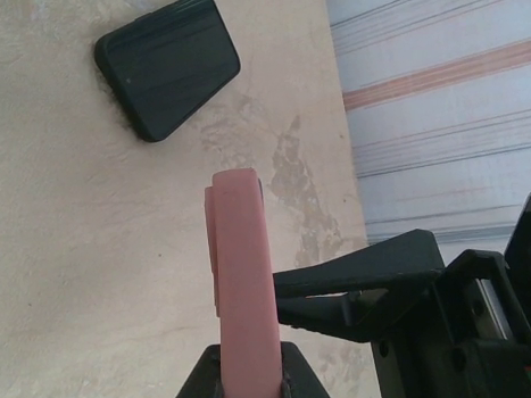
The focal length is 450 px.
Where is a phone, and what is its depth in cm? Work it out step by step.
Location: (165, 63)
Opposite edges: (147, 15), (195, 112)
Size in pixels = sqrt((195 - 147)^2 + (112 - 15)^2) = 108 px
Physical size: about 7.4 cm
Depth = focal length * physical size / size in pixels = 450 * 7.4 / 108 = 30.8 cm
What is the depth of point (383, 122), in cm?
66.3
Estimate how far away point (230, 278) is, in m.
0.09
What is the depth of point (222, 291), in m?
0.09
